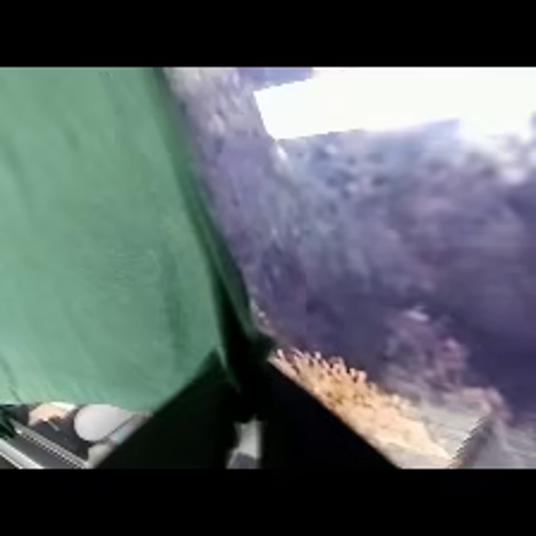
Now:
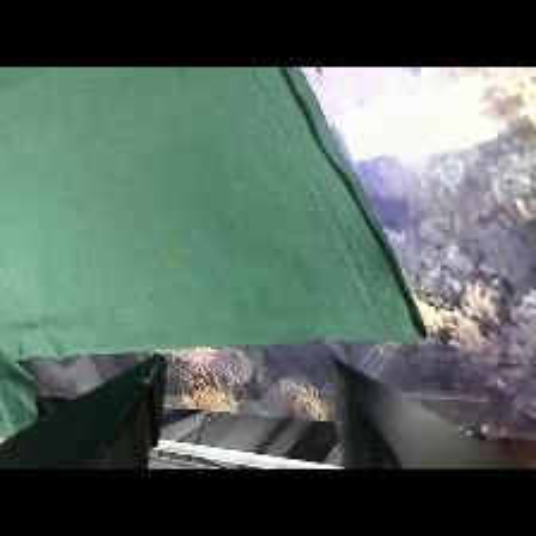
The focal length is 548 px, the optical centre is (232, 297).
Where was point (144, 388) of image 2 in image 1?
on the gripper
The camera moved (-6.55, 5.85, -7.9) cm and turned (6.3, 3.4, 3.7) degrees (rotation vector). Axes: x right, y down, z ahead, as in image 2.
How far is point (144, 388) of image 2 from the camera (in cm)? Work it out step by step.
In image 1: it moves with the camera, so can't triangulate
Depth by eye ~ 14.1 cm
